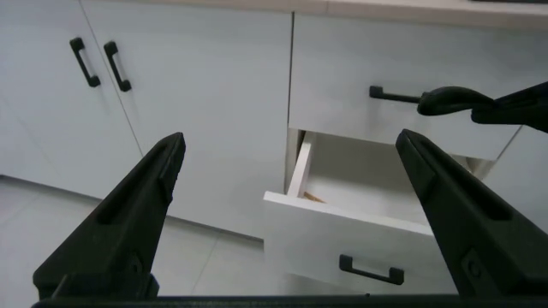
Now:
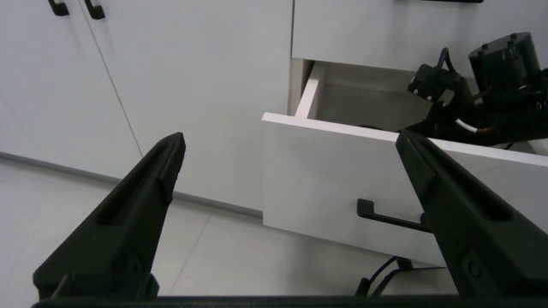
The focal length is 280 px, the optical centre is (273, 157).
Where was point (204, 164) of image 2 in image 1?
[212, 201]
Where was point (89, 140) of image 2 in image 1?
[110, 177]
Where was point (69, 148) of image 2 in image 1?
[91, 181]
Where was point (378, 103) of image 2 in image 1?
[364, 150]
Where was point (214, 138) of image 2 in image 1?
[222, 182]
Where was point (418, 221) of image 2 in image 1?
[387, 275]
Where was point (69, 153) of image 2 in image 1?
[91, 185]
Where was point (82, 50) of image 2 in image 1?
[109, 109]
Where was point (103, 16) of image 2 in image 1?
[130, 88]
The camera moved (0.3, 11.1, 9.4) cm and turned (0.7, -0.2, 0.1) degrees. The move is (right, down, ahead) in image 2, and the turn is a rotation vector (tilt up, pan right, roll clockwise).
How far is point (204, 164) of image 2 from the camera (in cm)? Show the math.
In image 1: (212, 201)
Lens distortion: small
Corrected for the turn = (212, 201) rotated by (-0.7, 0.2, -0.1) degrees = (213, 205)
Disparity in y = 205 - 164 = 41 px
Pixels from centre = 205 - 157 = 48 px
Depth = (focal length × move down - pixels from centre × move ahead) / disparity = (280 × 11.1 - 48 × 9.4) / 41 = (3108 - 451.2) / 41 = 2656.8 / 41 = 64.8 cm
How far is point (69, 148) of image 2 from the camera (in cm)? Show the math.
In image 1: (91, 181)
Lens distortion: small
Corrected for the turn = (91, 181) rotated by (-0.7, 0.2, -0.1) degrees = (92, 185)
Disparity in y = 185 - 148 = 37 px
Pixels from centre = 185 - 157 = 28 px
Depth = (focal length × move down - pixels from centre × move ahead) / disparity = (280 × 11.1 - 28 × 9.4) / 37 = (3108 - 263.2) / 37 = 2844.8 / 37 = 76.9 cm
